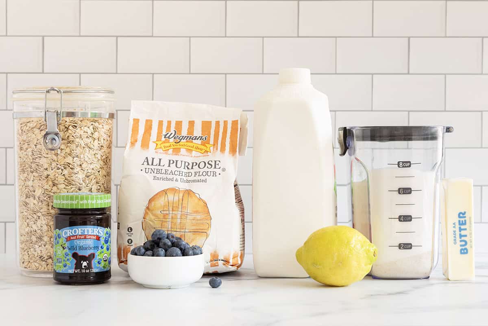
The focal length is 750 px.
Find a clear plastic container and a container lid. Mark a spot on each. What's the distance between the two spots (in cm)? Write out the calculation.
Clear plastic container: pixel (57, 160), depth ≈ 92.7 cm
Container lid: pixel (390, 134), depth ≈ 93.8 cm
Difference across the image ≈ 41.2 cm
Depth difference = 93.8 − 92.7 = 1.1 cm
Distance = √(difference across the image² + depth difference²) = √(41.2² + 1.1²) = 41.2 cm
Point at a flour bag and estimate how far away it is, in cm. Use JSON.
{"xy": [183, 179], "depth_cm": 96.4}
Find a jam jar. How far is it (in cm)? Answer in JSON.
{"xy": [82, 237], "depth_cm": 88.7}
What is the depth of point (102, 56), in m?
1.146
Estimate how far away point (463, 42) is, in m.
1.148
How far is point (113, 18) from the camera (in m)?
1.144
